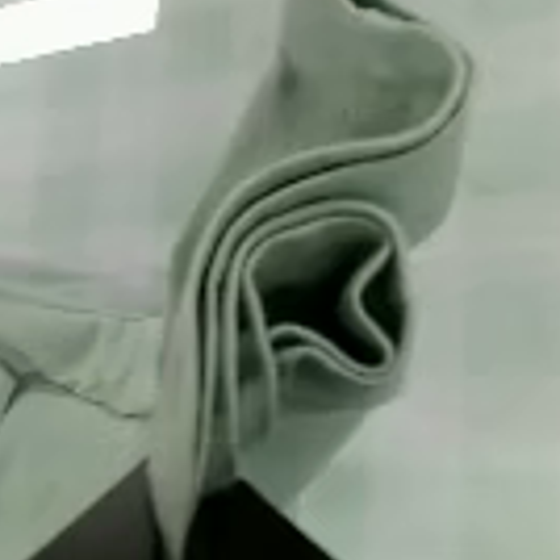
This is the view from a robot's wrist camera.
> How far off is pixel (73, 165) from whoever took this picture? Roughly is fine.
51 centimetres
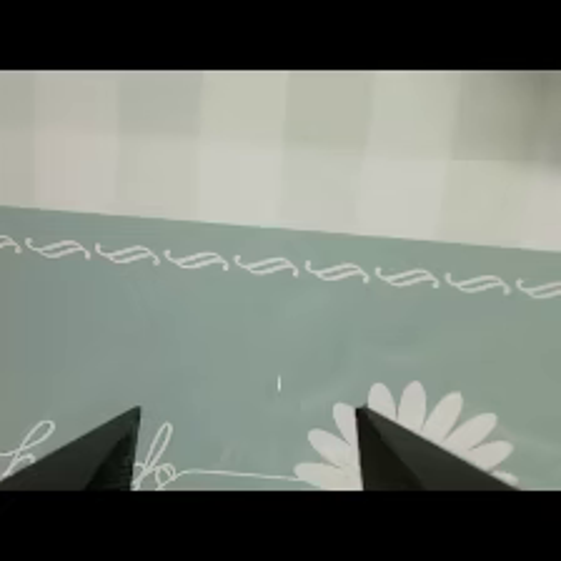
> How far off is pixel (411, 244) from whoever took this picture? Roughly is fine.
29 centimetres
